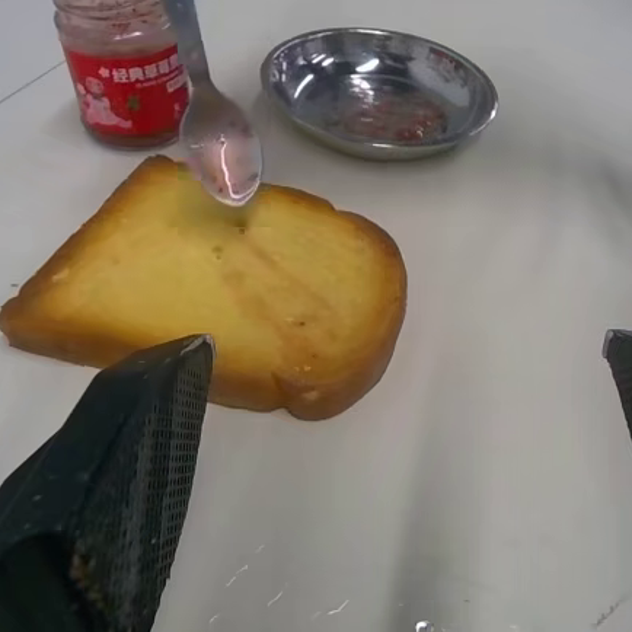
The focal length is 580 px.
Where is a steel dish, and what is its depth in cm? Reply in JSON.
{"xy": [379, 85], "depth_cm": 37.4}
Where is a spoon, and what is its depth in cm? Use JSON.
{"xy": [208, 125], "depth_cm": 23.5}
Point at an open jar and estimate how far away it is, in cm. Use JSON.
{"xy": [120, 51], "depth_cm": 26.7}
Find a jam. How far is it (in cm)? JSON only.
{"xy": [230, 168], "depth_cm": 23.6}
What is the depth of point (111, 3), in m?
0.256
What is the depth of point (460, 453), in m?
0.210
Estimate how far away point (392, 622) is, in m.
0.171
